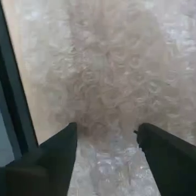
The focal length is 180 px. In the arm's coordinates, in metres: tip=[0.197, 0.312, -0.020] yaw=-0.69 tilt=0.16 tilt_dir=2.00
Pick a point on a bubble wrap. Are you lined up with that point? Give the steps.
Bubble wrap: at (136, 71)
Where the gripper would land: (109, 128)
Offset right in the image ≈ 0.013 m
Offset up in the image ≈ 0.036 m
Image right, in the arm's axes = (cos(yaw), sin(yaw)) = (cos(-0.69), sin(-0.69)) = (0.771, -0.637)
Image up, in the arm's axes = (-sin(yaw), cos(yaw)) = (0.637, 0.771)
Move = offset right × image right + offset up × image up = 0.013 × (0.771, -0.637) + 0.036 × (0.637, 0.771) = (0.033, 0.019) m
New position = tip + move = (0.197, 0.312) + (0.033, 0.019) = (0.230, 0.331) m
Length of the move = √(0.033² + 0.019²) = 0.038 m
Lined up (within 0.02 m)? 0.038 ≥ 0.02, so no
